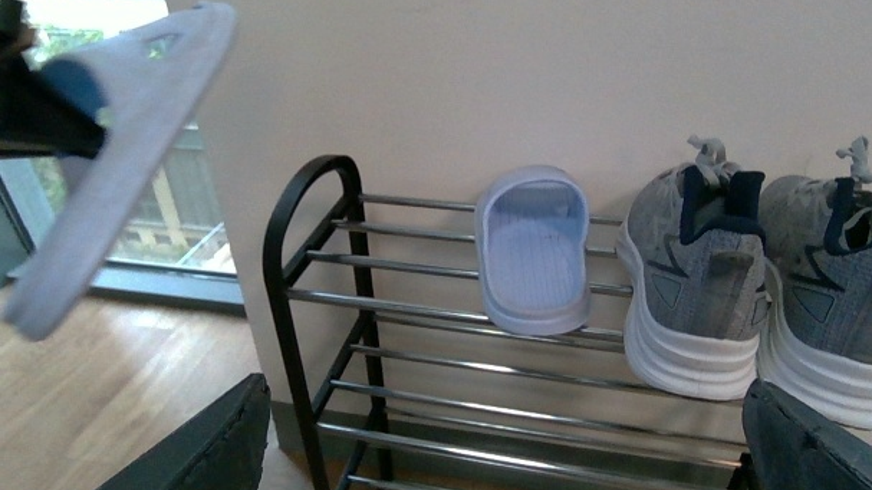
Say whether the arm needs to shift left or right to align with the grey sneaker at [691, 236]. right
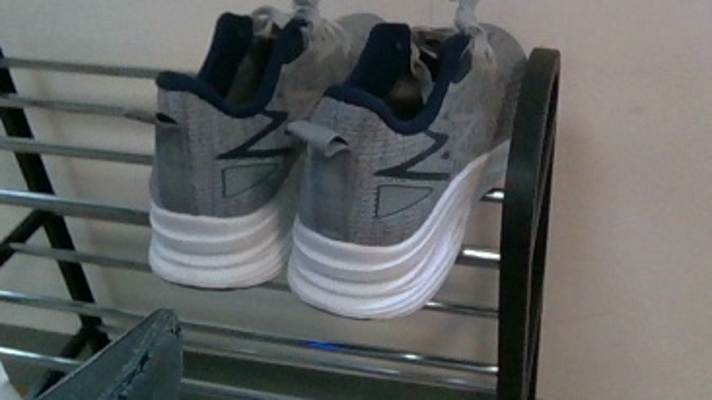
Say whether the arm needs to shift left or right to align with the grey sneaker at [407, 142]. left
